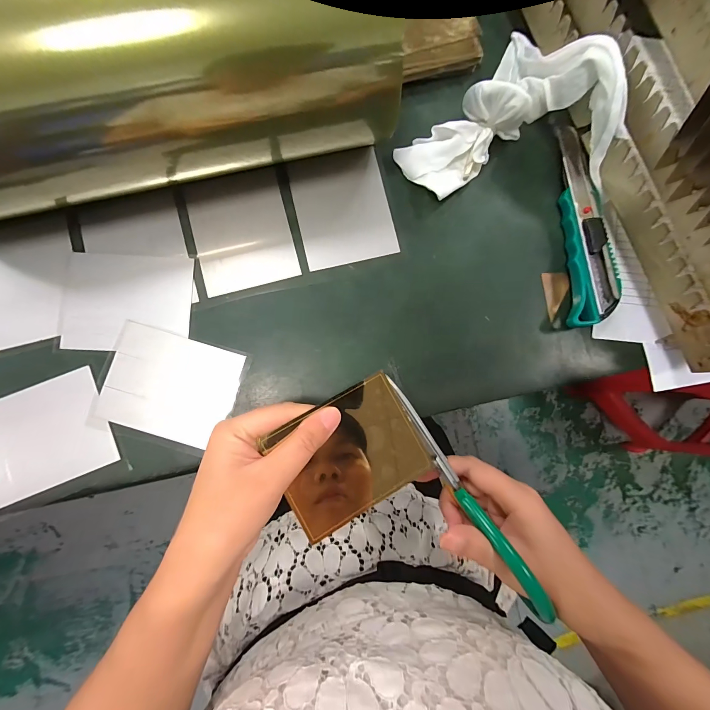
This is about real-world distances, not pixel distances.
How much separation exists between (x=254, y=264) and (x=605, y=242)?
29.5cm

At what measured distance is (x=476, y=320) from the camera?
0.270 meters

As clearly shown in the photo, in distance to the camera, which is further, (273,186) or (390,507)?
(390,507)

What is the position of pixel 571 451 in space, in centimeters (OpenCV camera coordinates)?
(66.7, 29.8, 97.1)

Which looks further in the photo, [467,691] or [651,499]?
[651,499]

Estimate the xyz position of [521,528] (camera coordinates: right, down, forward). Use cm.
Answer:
(11.4, 11.9, 21.5)

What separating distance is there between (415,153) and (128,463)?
34.3 centimetres

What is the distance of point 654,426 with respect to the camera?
979mm

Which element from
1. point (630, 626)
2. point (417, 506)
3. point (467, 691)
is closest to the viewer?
point (467, 691)

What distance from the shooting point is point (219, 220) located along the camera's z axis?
0.890 ft

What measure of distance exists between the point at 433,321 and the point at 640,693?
0.286 metres

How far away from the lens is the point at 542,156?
0.291 metres

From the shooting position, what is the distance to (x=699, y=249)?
0.247 m

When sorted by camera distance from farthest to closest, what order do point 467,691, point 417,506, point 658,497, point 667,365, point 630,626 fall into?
point 658,497, point 417,506, point 667,365, point 630,626, point 467,691

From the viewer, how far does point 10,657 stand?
902 millimetres

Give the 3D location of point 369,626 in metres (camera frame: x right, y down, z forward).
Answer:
(0.010, 0.187, 0.217)

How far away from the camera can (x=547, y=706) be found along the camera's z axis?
0.163m

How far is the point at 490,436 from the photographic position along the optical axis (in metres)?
0.981

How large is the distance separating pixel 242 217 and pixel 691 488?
140.9 centimetres

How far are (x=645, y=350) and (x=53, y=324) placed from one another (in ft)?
1.618

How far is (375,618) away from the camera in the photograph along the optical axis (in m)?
0.223

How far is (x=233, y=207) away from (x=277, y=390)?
16.2cm

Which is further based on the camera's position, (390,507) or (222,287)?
(390,507)
